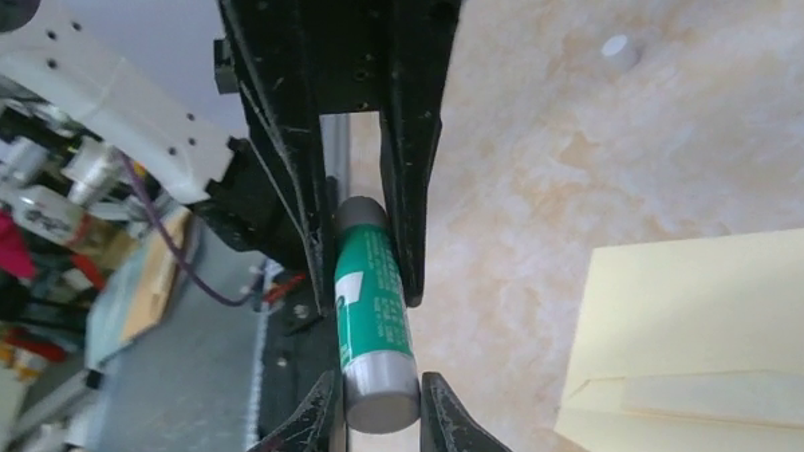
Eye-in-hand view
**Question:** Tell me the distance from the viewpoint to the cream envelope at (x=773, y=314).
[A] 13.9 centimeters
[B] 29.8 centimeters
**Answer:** B

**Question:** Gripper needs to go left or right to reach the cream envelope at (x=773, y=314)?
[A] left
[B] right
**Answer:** B

